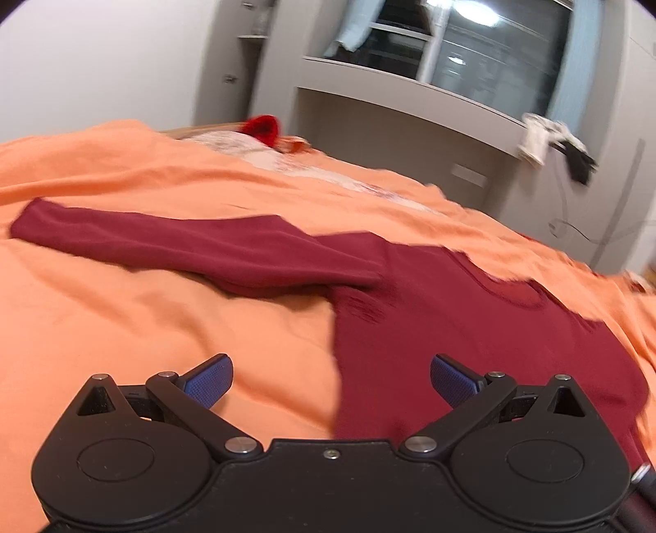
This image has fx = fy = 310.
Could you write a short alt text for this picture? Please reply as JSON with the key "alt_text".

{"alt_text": "A long-sleeved top laid out on a bed beneath a window, with a black two-fingered gripper in the foreground"}

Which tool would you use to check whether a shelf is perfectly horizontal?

A spirit level

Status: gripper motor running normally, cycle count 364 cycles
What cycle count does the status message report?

364 cycles

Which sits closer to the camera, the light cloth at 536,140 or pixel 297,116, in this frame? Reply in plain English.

That's the light cloth at 536,140.

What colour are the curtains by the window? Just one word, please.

Blue

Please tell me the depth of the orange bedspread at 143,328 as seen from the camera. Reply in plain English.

About 0.6 feet from the camera.

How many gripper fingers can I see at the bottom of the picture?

There are two gripper fingers.

